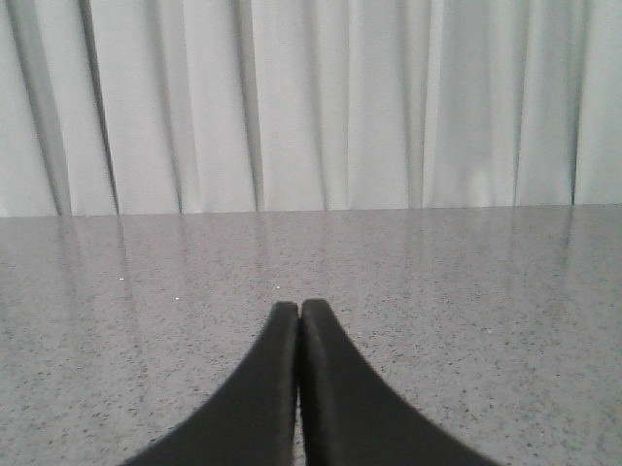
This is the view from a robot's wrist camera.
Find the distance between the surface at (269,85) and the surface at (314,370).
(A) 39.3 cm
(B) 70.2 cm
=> B
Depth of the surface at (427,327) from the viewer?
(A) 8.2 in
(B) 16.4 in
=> B
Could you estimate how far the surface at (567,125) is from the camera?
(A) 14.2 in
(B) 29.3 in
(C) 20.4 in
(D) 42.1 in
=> B
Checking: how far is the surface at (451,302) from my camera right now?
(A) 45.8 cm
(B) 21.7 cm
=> A
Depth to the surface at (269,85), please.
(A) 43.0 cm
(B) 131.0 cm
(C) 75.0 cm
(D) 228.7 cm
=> C
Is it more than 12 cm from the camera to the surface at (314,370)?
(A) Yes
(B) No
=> B
